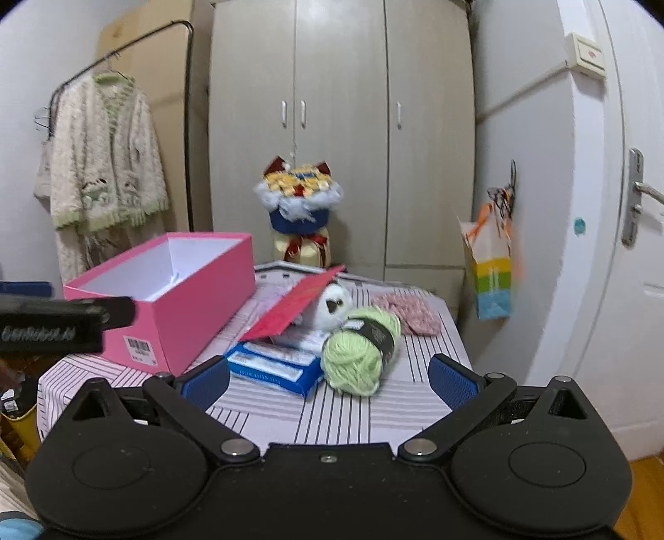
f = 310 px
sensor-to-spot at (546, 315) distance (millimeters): 579
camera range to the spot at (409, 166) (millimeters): 1078
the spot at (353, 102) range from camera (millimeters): 1000
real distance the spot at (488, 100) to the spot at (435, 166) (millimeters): 357
